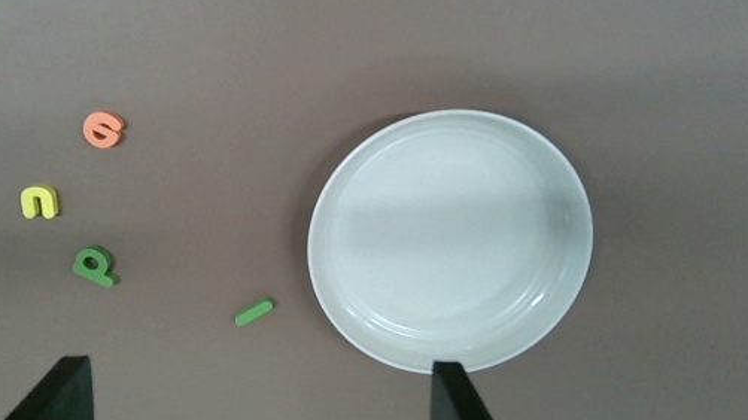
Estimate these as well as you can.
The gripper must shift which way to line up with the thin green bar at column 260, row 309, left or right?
left

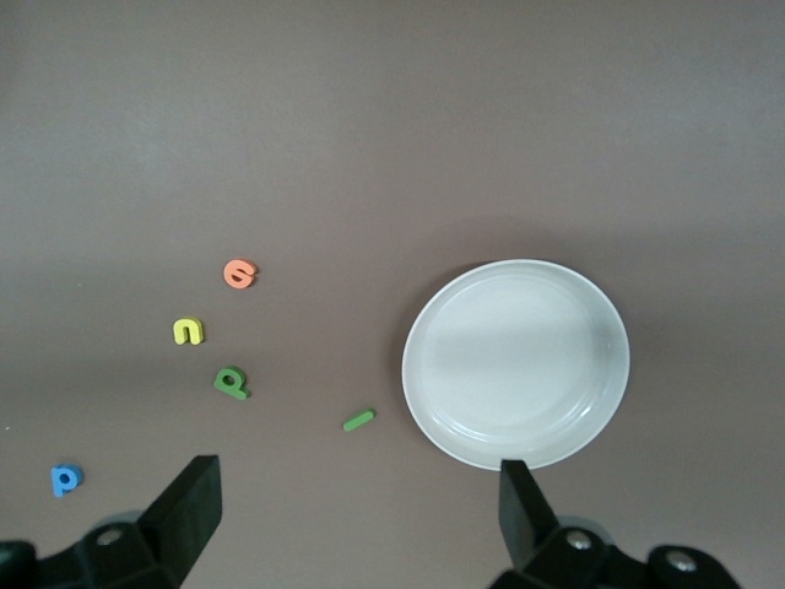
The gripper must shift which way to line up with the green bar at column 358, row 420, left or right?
left

